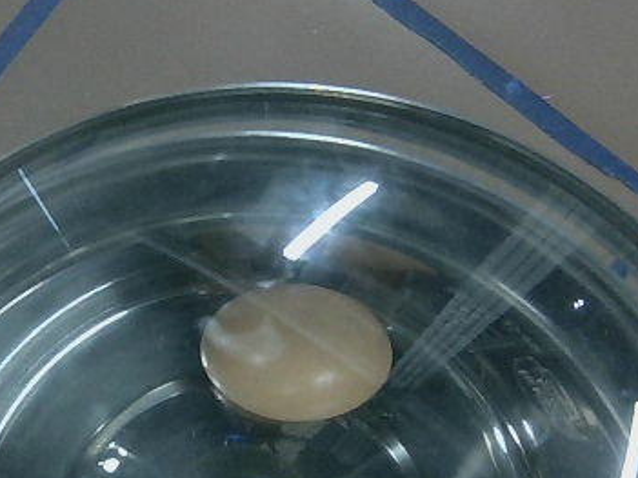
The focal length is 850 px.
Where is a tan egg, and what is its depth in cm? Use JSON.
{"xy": [295, 353], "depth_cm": 26.2}
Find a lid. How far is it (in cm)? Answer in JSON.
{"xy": [20, 400], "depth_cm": 25.6}
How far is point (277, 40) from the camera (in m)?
0.333
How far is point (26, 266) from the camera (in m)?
0.209
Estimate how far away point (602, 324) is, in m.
0.205
